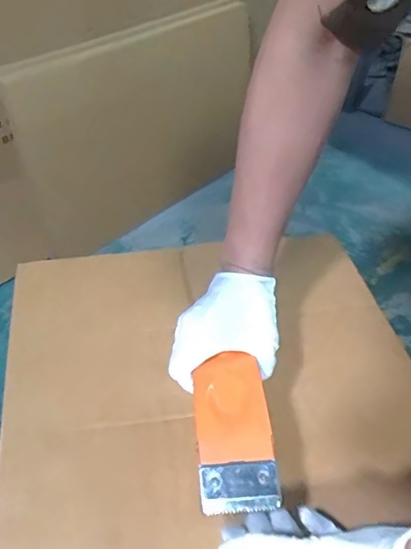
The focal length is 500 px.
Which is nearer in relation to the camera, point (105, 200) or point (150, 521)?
point (150, 521)

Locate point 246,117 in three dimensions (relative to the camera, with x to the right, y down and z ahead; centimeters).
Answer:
(3.4, -13.0, 41.7)

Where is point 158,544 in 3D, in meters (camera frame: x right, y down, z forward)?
(-0.041, 0.232, 0.432)

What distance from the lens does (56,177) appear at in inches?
49.46

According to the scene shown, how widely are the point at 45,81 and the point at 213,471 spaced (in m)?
0.946

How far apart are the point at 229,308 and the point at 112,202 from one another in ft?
3.516

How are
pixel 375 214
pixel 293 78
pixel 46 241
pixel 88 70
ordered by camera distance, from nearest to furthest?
1. pixel 293 78
2. pixel 88 70
3. pixel 46 241
4. pixel 375 214

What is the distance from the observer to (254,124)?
410 millimetres

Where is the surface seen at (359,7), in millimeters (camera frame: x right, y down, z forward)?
(64, -111, 213)

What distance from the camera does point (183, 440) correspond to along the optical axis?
19.70 inches

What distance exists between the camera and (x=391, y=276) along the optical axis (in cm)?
128.6

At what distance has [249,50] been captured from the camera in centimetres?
147.5

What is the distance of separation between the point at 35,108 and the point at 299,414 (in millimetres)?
884

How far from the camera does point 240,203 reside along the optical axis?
1.472 ft

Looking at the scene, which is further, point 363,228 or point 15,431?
point 363,228

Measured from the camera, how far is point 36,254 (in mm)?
1300

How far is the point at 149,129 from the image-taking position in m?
1.419

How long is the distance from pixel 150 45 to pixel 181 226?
46.9 centimetres

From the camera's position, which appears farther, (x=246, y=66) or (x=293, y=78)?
(x=246, y=66)

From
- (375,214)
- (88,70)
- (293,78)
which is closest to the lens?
(293,78)

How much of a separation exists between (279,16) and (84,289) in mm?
401

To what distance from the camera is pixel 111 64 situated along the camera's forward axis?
3.909ft

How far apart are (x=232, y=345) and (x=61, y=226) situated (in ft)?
3.292
